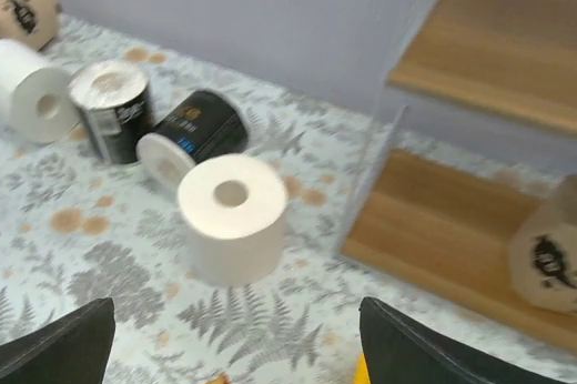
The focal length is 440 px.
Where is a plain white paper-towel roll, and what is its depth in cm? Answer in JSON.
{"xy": [233, 196], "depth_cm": 45.6}
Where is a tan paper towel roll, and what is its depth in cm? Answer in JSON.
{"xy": [19, 9], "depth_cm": 67.8}
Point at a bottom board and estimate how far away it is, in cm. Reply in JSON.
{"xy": [435, 225], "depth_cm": 52.1}
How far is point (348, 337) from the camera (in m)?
0.464
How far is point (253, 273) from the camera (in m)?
0.484
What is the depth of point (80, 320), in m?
0.119
